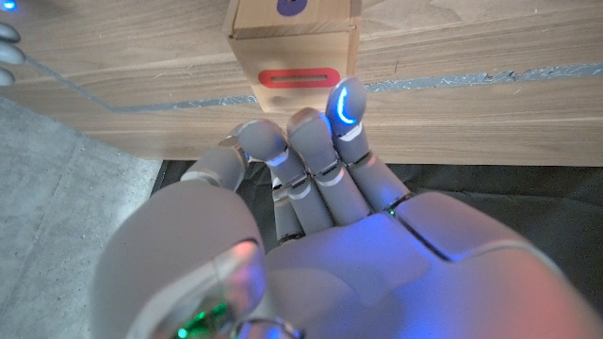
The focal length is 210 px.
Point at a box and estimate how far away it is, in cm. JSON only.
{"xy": [292, 36], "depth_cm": 13.9}
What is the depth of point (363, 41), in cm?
23.3
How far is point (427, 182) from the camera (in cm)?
49.7
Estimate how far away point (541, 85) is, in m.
0.264
